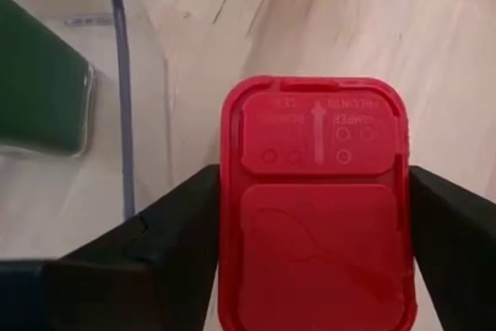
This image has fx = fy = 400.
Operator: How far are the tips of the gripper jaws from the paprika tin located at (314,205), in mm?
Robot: The paprika tin located at (314,205) is located 15 millimetres from the end effector's fingertips.
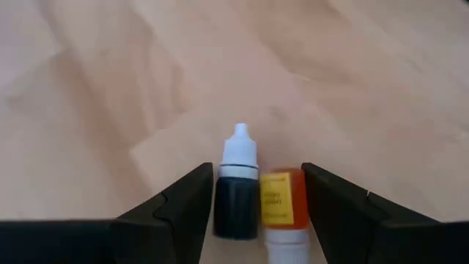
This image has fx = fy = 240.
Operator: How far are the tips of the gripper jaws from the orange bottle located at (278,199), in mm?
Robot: The orange bottle located at (278,199) is located 19 millimetres from the end effector's fingertips.
